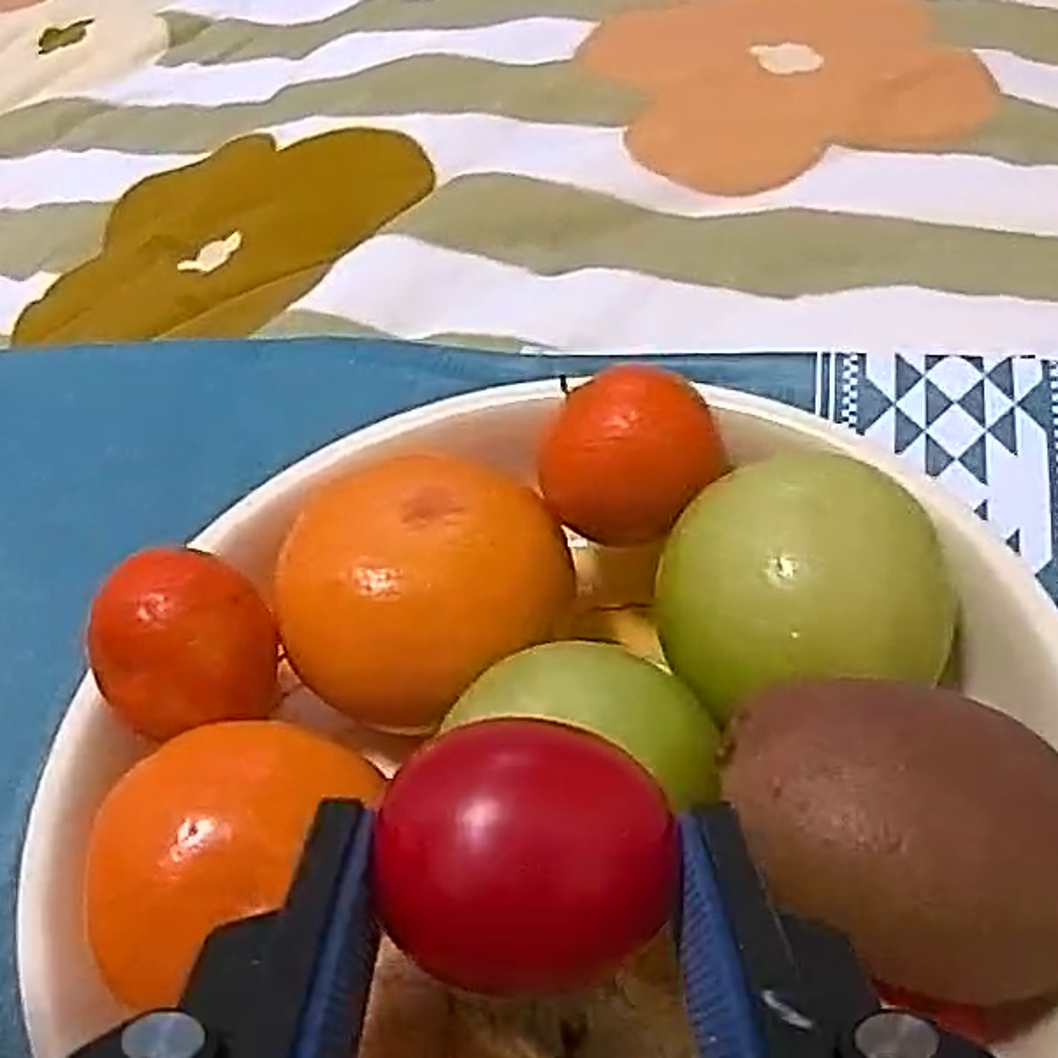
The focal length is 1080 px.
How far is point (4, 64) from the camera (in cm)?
87.9
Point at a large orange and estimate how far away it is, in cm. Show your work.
Position in the image: (422, 570)
Edges: (291, 666), (536, 494)
Span in pixels = √((536 − 291)² + (666 − 494)²) = 299 px
True span ≈ 5.4 cm
Depth = focal length × true span / span in pixels = 1080 × 5.4 / 299 = 19.5 cm
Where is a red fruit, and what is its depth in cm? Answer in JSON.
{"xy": [529, 855], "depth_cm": 9.9}
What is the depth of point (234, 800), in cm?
15.8
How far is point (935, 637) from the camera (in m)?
0.166
